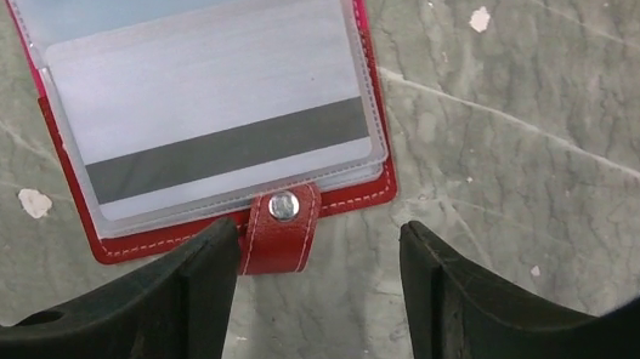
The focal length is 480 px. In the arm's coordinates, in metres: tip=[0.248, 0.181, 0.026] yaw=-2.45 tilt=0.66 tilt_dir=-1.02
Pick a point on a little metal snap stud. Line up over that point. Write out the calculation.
Little metal snap stud: at (283, 204)
Spot straight below the gripper: (324, 215)
Offset right in the image ≈ -0.013 m
Offset up in the image ≈ 0.006 m
Image right, in the arm's axes = (cos(yaw), sin(yaw)) = (cos(-2.45), sin(-2.45)) = (-0.770, -0.638)
Image up, in the arm's axes = (-sin(yaw), cos(yaw)) = (0.638, -0.770)
Move = offset right · image right + offset up · image up = -0.013 · (-0.770, -0.638) + 0.006 · (0.638, -0.770) = (0.014, 0.004) m
Target = tip + move = (0.248, 0.181) + (0.014, 0.004) = (0.262, 0.185) m
Distance to move = √(0.014² + 0.004²) = 0.015 m
Lined up before the move (within 0.02 m)? 0.015 < 0.02, so yes
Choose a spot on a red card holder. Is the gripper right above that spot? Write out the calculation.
Red card holder: at (111, 251)
Spot straight below the gripper: (324, 215)
Offset right in the image ≈ -0.071 m
Offset up in the image ≈ -0.012 m
Image right, in the arm's axes = (cos(yaw), sin(yaw)) = (cos(-2.45), sin(-2.45)) = (-0.770, -0.638)
Image up, in the arm's axes = (-sin(yaw), cos(yaw)) = (0.638, -0.770)
Move = offset right · image right + offset up · image up = -0.071 · (-0.770, -0.638) + (-0.012) · (0.638, -0.770) = (0.047, 0.055) m
Target = tip + move = (0.248, 0.181) + (0.047, 0.055) = (0.295, 0.236) m
Distance to move = √(0.047² + 0.055²) = 0.072 m
Lined up (within 0.02 m)? 0.072 ≥ 0.02, so no
